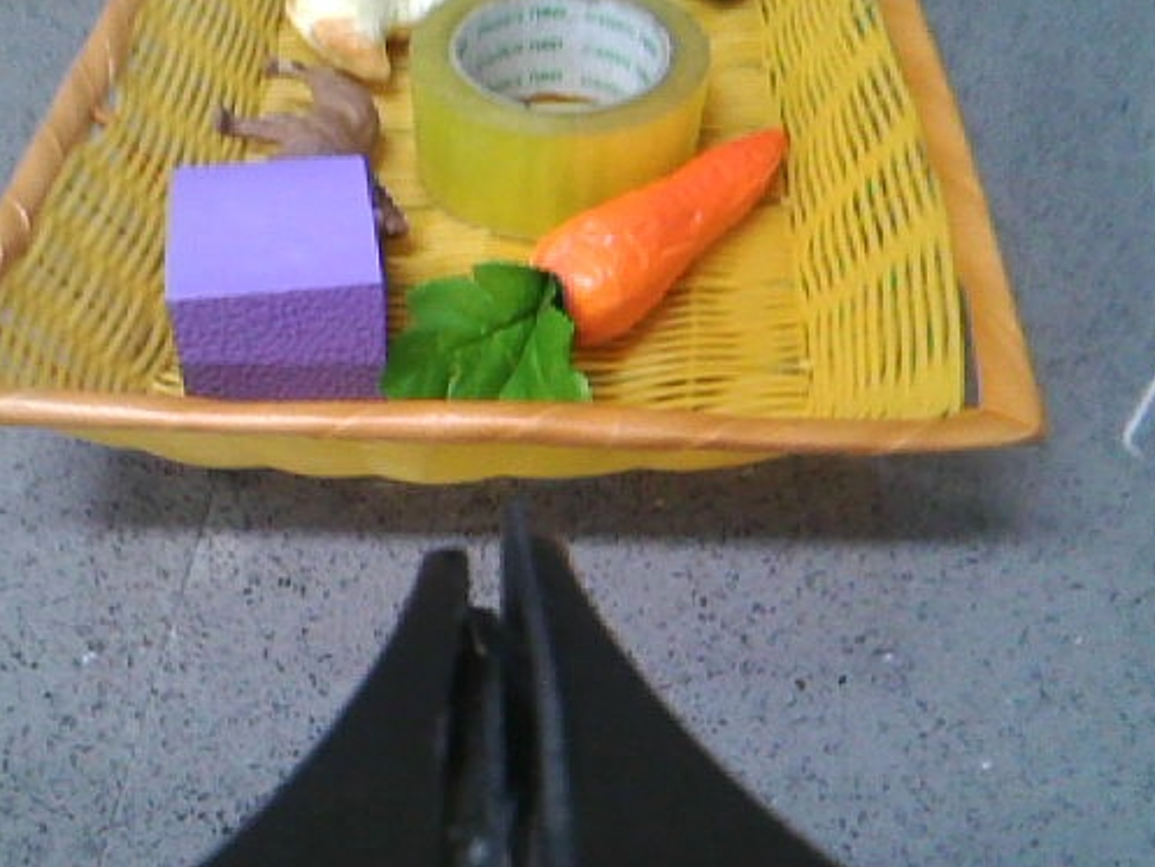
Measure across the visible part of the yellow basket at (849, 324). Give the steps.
Actual size ≈ 29.6 cm
Edge pixels: (36, 135), (963, 135)
Size in the image = 963 - 36 = 927 px
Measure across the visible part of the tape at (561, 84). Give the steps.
Actual size ≈ 10.3 cm
Edge pixels: (412, 106), (702, 106)
Size in the image = 702 - 412 = 290 px
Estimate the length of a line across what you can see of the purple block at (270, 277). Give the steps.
Actual size ≈ 5.9 cm
Edge pixels: (166, 277), (382, 277)
Size in the image = 382 - 166 = 216 px
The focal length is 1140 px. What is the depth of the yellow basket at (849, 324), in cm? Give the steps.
Distance from the camera = focal length · actual size / size in the image = 1140 · 29.6 / 927 = 36.4 cm
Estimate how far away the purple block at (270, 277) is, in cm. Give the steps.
Distance from the camera = focal length · actual size / size in the image = 1140 · 5.9 / 216 = 31.1 cm
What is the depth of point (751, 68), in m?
0.491
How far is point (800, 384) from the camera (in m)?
0.364
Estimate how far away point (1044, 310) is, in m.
0.402
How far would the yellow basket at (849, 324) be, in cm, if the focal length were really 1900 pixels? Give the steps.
Distance from the camera = focal length · actual size / size in the image = 1900 · 29.6 / 927 = 60.7 cm
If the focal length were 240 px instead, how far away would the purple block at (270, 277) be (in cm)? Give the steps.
Distance from the camera = focal length · actual size / size in the image = 240 · 5.9 / 216 = 6.6 cm
